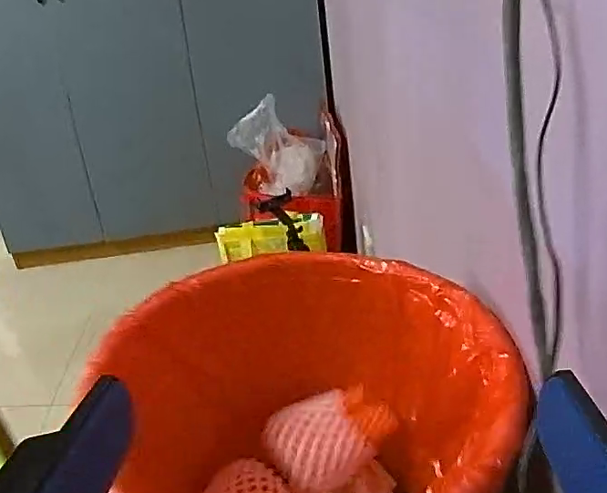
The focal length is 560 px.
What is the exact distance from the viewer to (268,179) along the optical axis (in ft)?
5.280

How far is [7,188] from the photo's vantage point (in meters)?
1.731

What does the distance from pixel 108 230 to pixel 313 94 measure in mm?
822

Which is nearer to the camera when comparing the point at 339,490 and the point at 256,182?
the point at 339,490

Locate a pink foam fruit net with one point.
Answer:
(316, 435)

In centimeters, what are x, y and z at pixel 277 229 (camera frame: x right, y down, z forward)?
(-5.6, -3.7, 121.7)

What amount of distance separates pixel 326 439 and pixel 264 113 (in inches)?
48.07

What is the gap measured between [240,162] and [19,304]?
889mm

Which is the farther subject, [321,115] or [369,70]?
[321,115]

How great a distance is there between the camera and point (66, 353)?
146.5 centimetres

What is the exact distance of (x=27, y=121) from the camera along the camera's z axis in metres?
1.628

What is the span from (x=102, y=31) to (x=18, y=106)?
1.235ft

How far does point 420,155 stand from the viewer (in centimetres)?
52.3

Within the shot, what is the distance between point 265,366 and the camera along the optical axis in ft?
1.414

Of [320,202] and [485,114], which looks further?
[320,202]

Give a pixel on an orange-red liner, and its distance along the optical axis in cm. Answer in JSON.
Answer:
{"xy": [298, 275], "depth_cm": 41.7}

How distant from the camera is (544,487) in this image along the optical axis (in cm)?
26.7

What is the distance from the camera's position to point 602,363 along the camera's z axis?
0.202 meters

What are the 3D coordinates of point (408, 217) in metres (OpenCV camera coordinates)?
(0.120, -0.033, 0.636)
